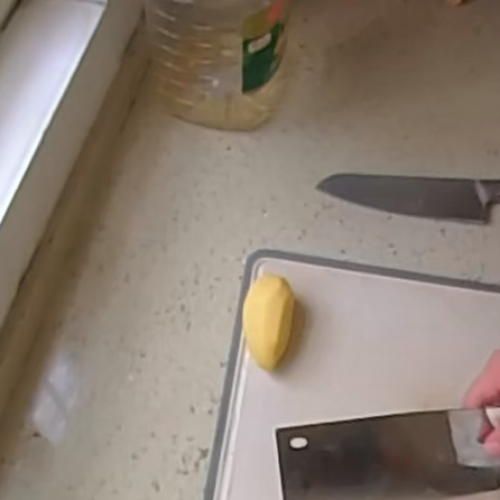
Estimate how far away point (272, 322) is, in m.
0.659
